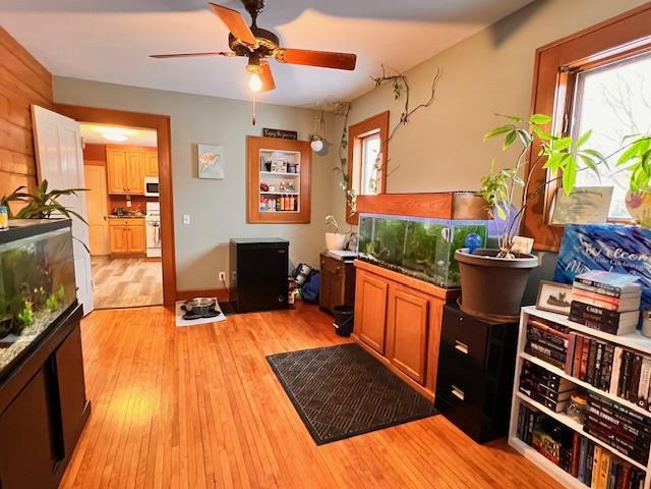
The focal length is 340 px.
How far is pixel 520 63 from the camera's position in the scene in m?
2.18

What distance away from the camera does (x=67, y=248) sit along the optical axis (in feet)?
6.02

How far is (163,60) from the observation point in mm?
3070

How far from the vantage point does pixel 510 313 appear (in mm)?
1861

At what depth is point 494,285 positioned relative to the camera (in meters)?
1.83

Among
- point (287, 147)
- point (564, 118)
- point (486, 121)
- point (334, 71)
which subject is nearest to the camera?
point (564, 118)

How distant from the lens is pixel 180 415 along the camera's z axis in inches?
81.2

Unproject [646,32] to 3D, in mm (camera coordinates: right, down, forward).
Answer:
(1472, -973, 1560)

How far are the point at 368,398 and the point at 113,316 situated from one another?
3.05m

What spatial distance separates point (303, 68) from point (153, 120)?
1.92 m

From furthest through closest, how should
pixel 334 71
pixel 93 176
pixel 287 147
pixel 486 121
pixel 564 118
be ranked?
pixel 93 176 > pixel 287 147 > pixel 334 71 > pixel 486 121 > pixel 564 118

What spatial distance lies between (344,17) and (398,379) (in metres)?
2.57

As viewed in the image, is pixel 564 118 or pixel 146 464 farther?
pixel 564 118

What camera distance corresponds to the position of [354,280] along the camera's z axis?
3596 mm

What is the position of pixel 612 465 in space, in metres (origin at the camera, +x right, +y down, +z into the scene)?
(1.23, 0.94, 1.45)

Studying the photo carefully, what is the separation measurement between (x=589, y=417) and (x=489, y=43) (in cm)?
235

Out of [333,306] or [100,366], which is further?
[333,306]

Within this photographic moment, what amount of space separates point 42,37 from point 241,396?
3153 mm

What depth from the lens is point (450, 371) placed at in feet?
6.70

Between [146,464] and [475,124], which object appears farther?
[475,124]

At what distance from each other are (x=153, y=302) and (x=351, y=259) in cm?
260

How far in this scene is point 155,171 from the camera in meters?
7.39

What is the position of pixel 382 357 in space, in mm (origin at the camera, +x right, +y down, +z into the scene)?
(465, 909, 2750)
